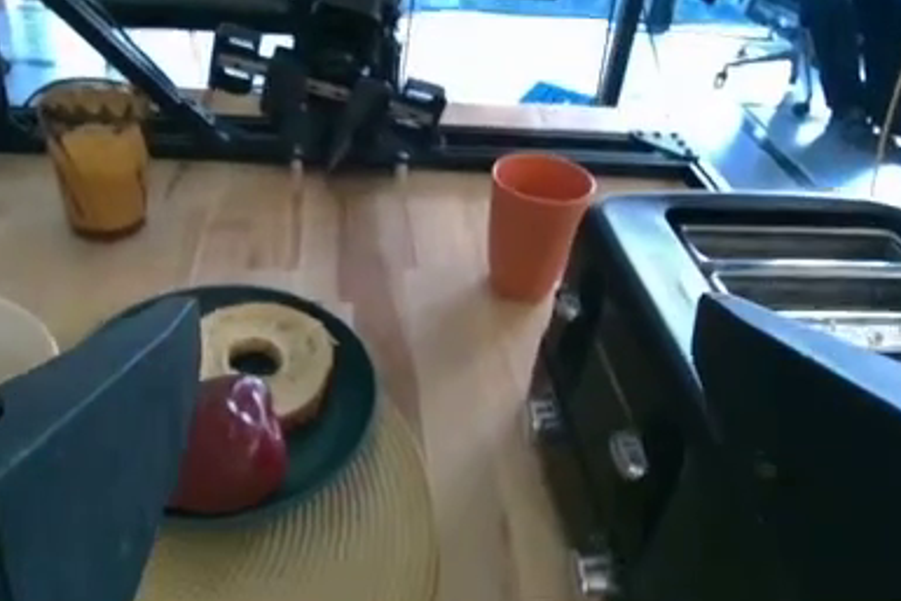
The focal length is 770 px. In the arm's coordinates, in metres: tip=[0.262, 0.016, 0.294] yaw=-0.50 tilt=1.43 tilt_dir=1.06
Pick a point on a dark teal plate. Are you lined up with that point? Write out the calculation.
Dark teal plate: at (326, 443)
Spot straight below the gripper: below the image
Error right in the image ≈ -0.025 m
Error up in the image ≈ 0.252 m
Image right, in the arm's axes = (cos(yaw), sin(yaw)) = (cos(-0.50), sin(-0.50)) = (0.878, -0.479)
Image up, in the arm's axes = (-sin(yaw), cos(yaw)) = (0.479, 0.878)
Move = error right × image right + error up × image up = -0.025 × (0.878, -0.479) + 0.252 × (0.479, 0.878) = (0.099, 0.233) m
Goal = tip + move = (0.262, 0.016) + (0.099, 0.233) = (0.361, 0.249) m
Length of the move = √(0.099² + 0.233²) = 0.253 m
Lined up (within 0.02 m)? 0.253 ≥ 0.02, so no
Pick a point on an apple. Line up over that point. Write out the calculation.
Apple: at (232, 475)
Spot straight below the gripper: below the image
Error right in the image ≈ -0.070 m
Error up in the image ≈ 0.185 m
Image right, in the arm's axes = (cos(yaw), sin(yaw)) = (cos(-0.50), sin(-0.50)) = (0.878, -0.479)
Image up, in the arm's axes = (-sin(yaw), cos(yaw)) = (0.479, 0.878)
Move = error right × image right + error up × image up = -0.070 × (0.878, -0.479) + 0.185 × (0.479, 0.878) = (0.027, 0.196) m
Goal = tip + move = (0.262, 0.016) + (0.027, 0.196) = (0.289, 0.212) m
Length of the move = √(0.027² + 0.196²) = 0.198 m
Already lined up (within 0.02 m)? 0.198 ≥ 0.02, so no
